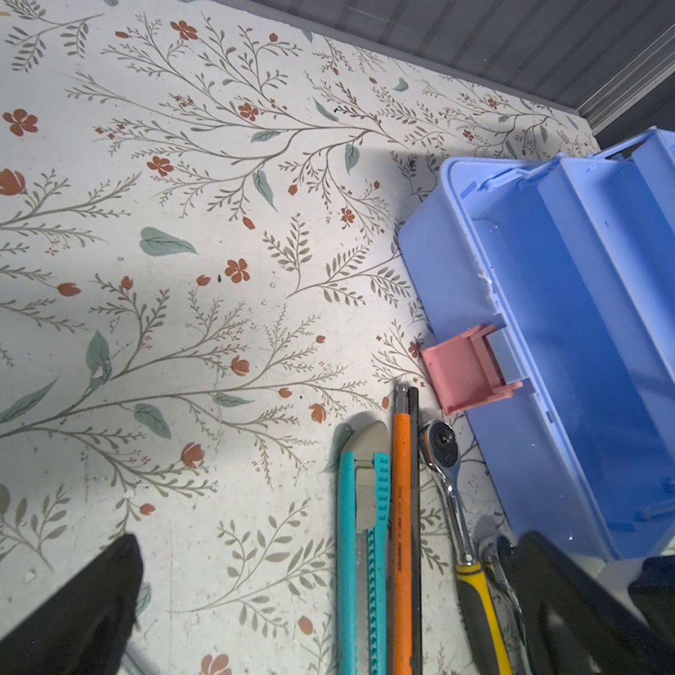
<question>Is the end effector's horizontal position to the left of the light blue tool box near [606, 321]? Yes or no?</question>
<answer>yes</answer>
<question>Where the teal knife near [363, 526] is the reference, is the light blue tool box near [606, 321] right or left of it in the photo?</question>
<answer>right</answer>
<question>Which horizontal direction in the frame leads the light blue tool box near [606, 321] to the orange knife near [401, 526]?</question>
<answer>left</answer>
